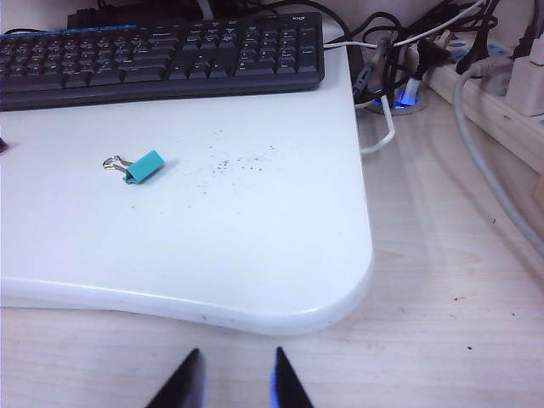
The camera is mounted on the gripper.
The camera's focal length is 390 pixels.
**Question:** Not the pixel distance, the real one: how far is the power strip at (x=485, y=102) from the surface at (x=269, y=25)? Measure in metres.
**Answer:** about 0.232 metres

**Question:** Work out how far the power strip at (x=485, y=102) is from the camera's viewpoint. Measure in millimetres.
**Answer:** about 372 millimetres

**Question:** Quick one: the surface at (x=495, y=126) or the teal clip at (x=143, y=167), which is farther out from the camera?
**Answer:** the surface at (x=495, y=126)

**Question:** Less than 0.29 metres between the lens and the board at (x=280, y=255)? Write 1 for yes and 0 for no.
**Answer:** 1

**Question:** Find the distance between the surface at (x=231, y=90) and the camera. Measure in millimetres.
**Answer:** about 356 millimetres

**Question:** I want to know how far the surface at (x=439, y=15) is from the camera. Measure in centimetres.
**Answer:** about 50.1 centimetres

